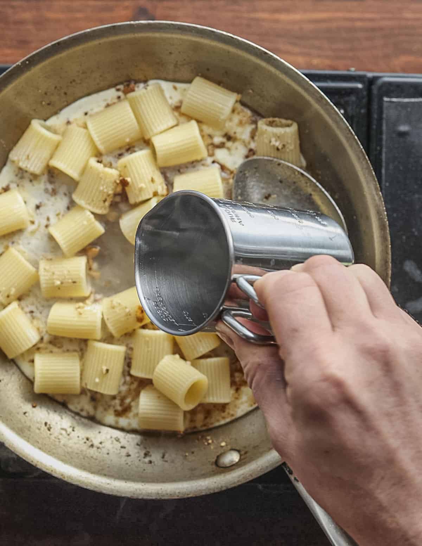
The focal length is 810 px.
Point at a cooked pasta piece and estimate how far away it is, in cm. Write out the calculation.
Pixel: (208, 102)
Edge pixels: (187, 92), (230, 112)
Span in pixels = sqrt((230 - 187)^2 + (112 - 92)^2) = 47 px
Actual span ≈ 3.0 cm
Depth = focal length * actual span / span in pixels = 810 * 3.0 / 47 = 51.7 cm
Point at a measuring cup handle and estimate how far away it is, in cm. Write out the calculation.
Pixel: (246, 313)
Edge pixels: (239, 274), (251, 342)
Span in pixels = sqrt((251 - 239)^2 + (342 - 274)^2) = 69 px
Actual span ≈ 3.2 cm
Depth = focal length * actual span / span in pixels = 810 * 3.2 / 69 = 37.6 cm
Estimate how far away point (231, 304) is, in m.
0.391
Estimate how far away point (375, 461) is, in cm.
33.8
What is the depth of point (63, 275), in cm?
51.2
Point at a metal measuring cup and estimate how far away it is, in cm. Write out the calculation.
Pixel: (217, 255)
Edge pixels: (136, 280), (341, 227)
Span in pixels = sqrt((341 - 136)^2 + (280 - 227)^2) = 212 px
Actual span ≈ 11.2 cm
Depth = focal length * actual span / span in pixels = 810 * 11.2 / 212 = 42.8 cm
